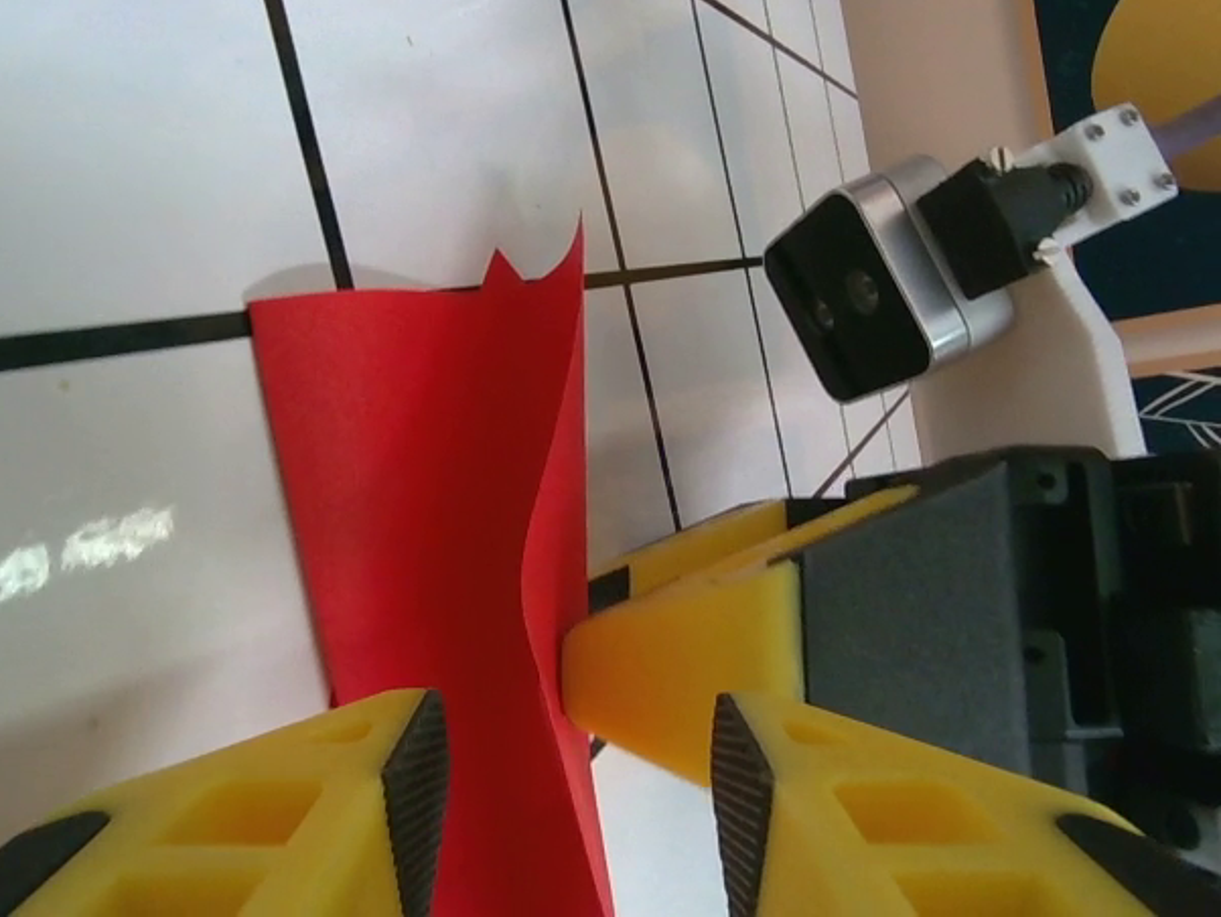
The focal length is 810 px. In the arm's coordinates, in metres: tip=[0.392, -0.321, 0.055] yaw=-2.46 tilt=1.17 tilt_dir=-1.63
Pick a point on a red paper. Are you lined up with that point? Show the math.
Red paper: pixel (424, 410)
Where the gripper would land if lowered straight down: (323, 716)
Gap right in the image ≈ 0.014 m
Gap up in the image ≈ 0.049 m
Image right, in the arm's axes = (cos(yaw), sin(yaw)) = (cos(-2.46), sin(-2.46)) = (-0.777, -0.630)
Image up, in the arm's axes = (-sin(yaw), cos(yaw)) = (0.630, -0.777)
Move = gap right × image right + gap up × image up = 0.014 × (-0.777, -0.630) + 0.049 × (0.630, -0.777) = (0.020, -0.047) m
Goal = tip + move = (0.392, -0.321) + (0.020, -0.047) = (0.412, -0.368) m
Length of the move = √(0.020² + (-0.047)²) = 0.051 m
Lined up (within 0.02 m)? 0.051 ≥ 0.02, so no
